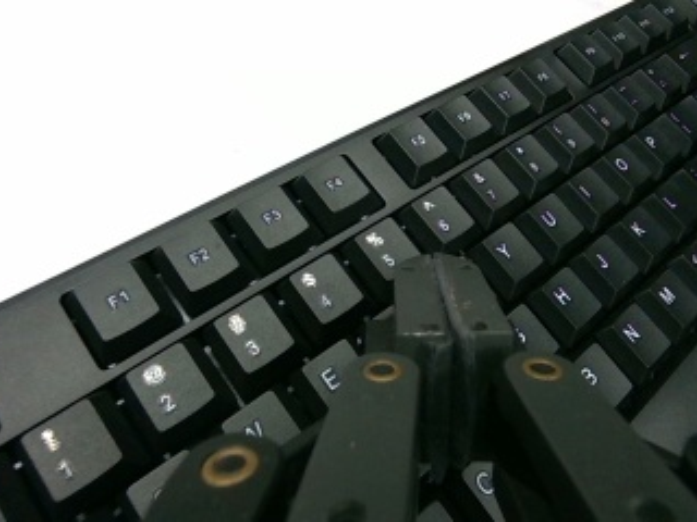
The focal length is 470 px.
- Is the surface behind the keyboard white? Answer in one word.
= Yes
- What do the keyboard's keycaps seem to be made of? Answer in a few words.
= Dark, matte plastic
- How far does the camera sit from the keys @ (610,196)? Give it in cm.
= 13.7
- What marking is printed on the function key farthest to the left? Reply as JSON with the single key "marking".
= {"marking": "F1"}
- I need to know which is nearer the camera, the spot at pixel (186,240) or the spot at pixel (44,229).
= spot at pixel (186,240)
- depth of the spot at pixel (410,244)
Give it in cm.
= 11.9
